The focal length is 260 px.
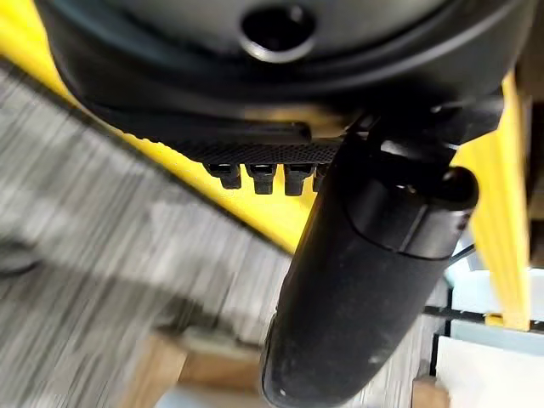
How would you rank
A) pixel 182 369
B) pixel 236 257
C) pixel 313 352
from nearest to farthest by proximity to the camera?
pixel 313 352, pixel 182 369, pixel 236 257

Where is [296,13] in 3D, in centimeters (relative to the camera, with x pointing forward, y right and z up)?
(4.3, 0.2, 3.4)

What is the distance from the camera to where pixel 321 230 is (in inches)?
3.06

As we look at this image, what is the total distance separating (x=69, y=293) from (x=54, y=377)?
14.8 cm

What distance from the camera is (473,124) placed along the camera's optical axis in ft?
0.20

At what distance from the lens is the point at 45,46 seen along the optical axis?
29.9 centimetres

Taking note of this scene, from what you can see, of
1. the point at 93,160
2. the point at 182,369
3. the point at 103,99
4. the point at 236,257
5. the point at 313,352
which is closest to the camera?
the point at 103,99

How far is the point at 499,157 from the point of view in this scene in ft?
0.73

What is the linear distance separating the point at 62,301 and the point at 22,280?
0.07 metres

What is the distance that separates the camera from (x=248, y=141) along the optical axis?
7.0 cm

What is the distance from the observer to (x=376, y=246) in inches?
2.72

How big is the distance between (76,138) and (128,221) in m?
0.18

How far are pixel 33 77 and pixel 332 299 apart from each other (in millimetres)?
642

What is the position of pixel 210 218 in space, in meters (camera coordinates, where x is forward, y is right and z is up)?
(0.676, -0.193, -0.007)

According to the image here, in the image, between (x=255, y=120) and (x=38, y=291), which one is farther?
(x=38, y=291)

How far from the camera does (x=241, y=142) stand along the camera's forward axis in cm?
7.1

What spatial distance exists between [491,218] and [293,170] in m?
0.31

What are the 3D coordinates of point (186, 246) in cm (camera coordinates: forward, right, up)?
(63.0, -23.8, -7.7)

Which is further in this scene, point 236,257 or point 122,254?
point 236,257

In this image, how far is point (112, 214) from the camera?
0.53m

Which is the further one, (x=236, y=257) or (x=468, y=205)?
(x=236, y=257)

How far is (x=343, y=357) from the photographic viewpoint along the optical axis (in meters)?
0.09
